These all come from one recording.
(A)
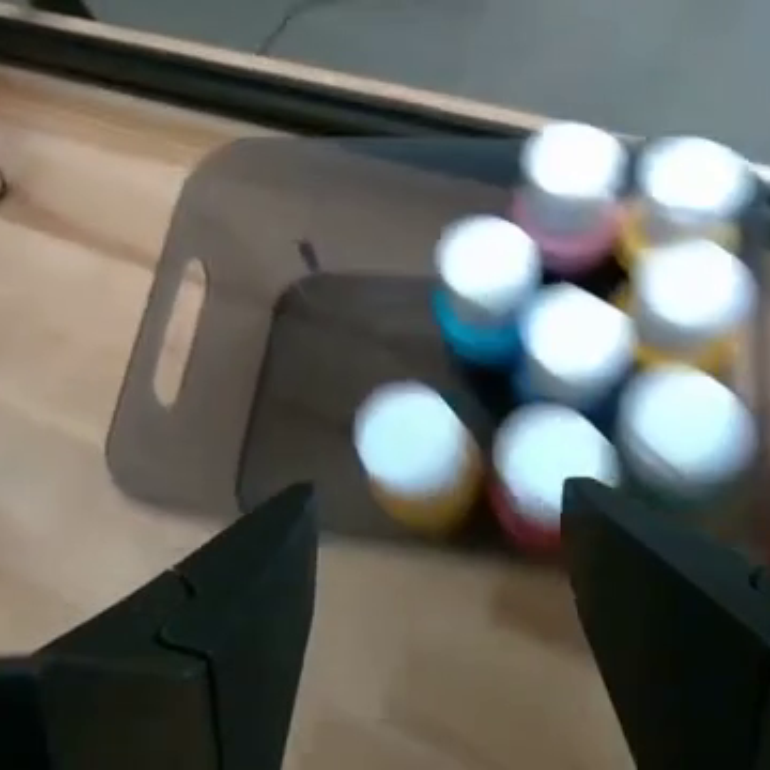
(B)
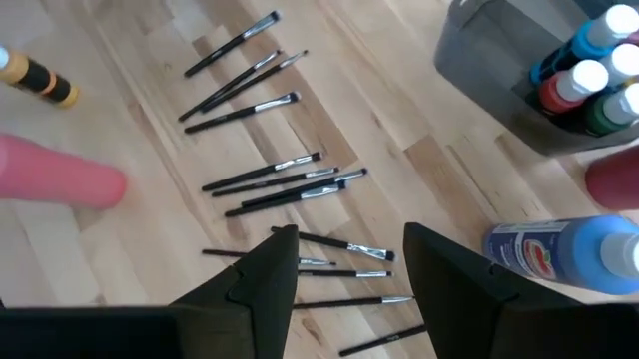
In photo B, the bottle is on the left.
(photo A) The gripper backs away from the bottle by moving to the left.
